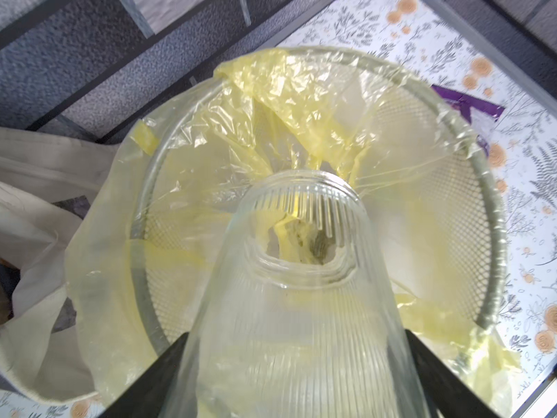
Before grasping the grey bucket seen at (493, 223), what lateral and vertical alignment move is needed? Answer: 122 mm right and 15 mm up.
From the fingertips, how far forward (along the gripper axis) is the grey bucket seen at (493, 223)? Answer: 61 mm.
